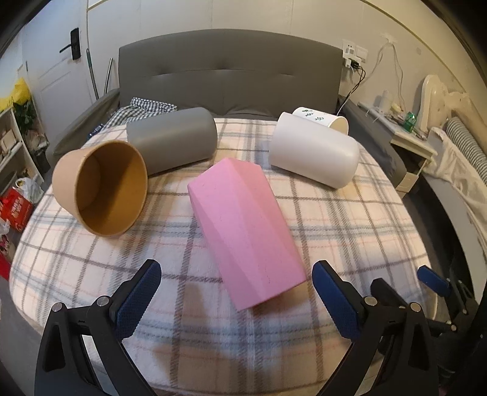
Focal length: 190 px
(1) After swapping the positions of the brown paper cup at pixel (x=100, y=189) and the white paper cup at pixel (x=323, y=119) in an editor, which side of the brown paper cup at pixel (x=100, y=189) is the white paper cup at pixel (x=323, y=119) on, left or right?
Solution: left
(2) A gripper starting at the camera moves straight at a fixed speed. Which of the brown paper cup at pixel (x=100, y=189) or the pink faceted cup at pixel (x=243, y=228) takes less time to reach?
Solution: the pink faceted cup
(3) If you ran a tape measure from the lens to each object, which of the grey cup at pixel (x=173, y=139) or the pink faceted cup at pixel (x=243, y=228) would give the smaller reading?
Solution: the pink faceted cup
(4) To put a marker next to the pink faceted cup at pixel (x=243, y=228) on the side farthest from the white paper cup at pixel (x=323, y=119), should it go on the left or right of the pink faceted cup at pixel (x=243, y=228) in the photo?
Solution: left
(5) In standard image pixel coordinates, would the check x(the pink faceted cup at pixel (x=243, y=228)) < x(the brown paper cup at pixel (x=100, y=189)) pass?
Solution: no
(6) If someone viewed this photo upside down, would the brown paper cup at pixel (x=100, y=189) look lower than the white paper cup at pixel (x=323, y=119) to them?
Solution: no
